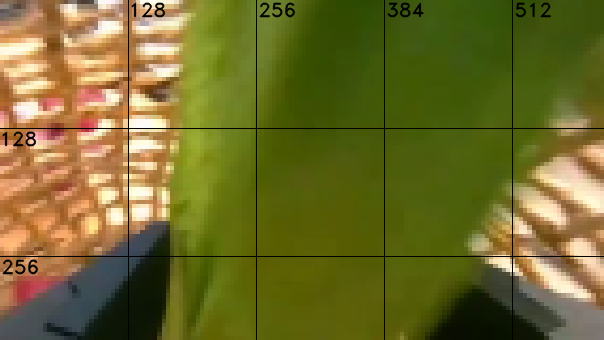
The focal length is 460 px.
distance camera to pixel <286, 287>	3.0 in.
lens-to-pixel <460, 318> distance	3.1 in.
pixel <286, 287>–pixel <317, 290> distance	0.2 in.
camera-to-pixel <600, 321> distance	2.6 in.
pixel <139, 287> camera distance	3.0 in.
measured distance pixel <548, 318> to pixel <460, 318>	0.6 in.
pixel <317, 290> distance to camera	3.0 in.
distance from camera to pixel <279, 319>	3.2 in.
